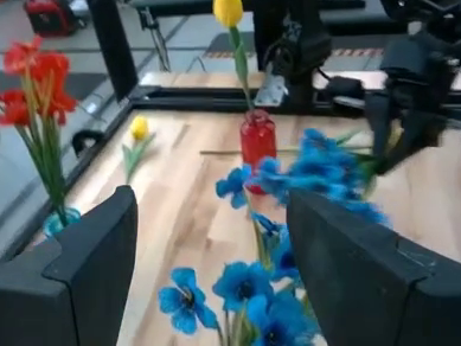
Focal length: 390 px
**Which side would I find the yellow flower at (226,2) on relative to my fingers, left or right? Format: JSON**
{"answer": "right"}

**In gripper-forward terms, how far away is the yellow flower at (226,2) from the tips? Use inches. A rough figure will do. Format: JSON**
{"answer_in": 13}

